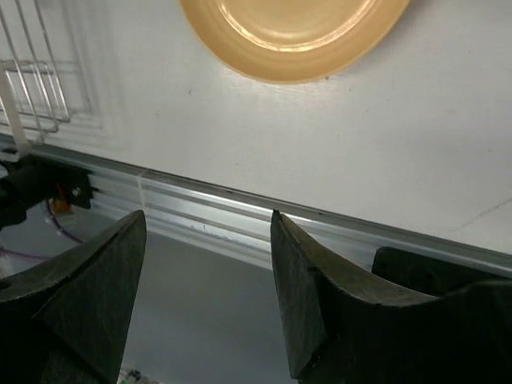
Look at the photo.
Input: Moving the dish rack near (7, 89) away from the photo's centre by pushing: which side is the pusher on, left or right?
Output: Right.
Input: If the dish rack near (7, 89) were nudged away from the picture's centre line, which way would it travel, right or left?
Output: Left.
